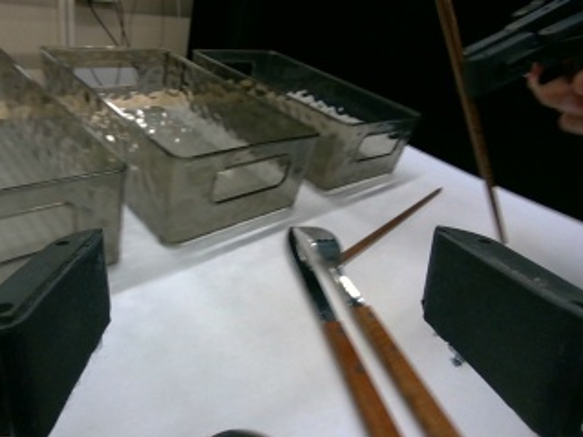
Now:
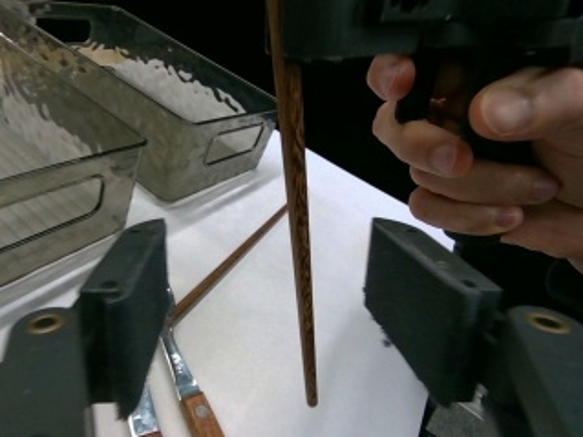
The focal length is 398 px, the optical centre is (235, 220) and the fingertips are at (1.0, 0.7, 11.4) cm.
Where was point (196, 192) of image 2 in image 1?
[345, 185]
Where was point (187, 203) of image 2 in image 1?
[338, 193]
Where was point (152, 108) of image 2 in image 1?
[316, 115]
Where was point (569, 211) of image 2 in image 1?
out of view
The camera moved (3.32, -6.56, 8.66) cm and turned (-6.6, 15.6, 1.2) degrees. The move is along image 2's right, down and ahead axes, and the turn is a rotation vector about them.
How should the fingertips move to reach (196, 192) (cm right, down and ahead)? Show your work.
Match in image 1: (345, 185)
Lens distortion: small
Without the rotation = (345, 185) rotated by (6.6, -15.6, -1.2) degrees = (234, 139)
Shift in y = 139 − 192 = -53 px
Pixels from centre = 139 − 220 = -81 px
Depth = (focal length × move down − pixels from centre × move ahead) ÷ shift = (398 × (-6.56) − (-81) × 8.66) ÷ (-53) = (-2610.88 − (-701.46)) ÷ (-53) = -1909.42 ÷ (-53) = 36.0 cm
Right of the camera = (x − centre x) × depth ÷ focal length = (196 − 235) × 36.0 ÷ 398 = -3.5 cm
Down from the camera = (y − centre y) × depth ÷ focal length = (192 − 220) × 36.0 ÷ 398 = -2.5 cm
Offset = (right, down, depth) − fingertips = (-3.5, -2.5, 36.0) − (1.0, 0.7, 11.4) = (-4.5, -3.2, 24.6) cm
Would the fingertips close on that exact spot? no
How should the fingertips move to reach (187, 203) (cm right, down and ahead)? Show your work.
Match in image 1: (338, 193)
Lens distortion: small
Without the rotation = (338, 193) rotated by (6.6, -15.6, -1.2) degrees = (227, 147)
Shift in y = 147 − 203 = -56 px
Pixels from centre = 147 − 220 = -73 px
Depth = (focal length × move down − pixels from centre × move ahead) ÷ shift = (398 × (-6.56) − (-73) × 8.66) ÷ (-56) = (-2610.88 − (-632.18)) ÷ (-56) = -1978.7 ÷ (-56) = 35.3 cm
Right of the camera = (x − centre x) × depth ÷ focal length = (187 − 235) × 35.3 ÷ 398 = -4.3 cm
Down from the camera = (y − centre y) × depth ÷ focal length = (203 − 220) × 35.3 ÷ 398 = -1.5 cm
Offset = (right, down, depth) − fingertips = (-4.3, -1.5, 35.3) − (1.0, 0.7, 11.4) = (-5.3, -2.2, 23.9) cm
Would the fingertips close on that exact spot? no
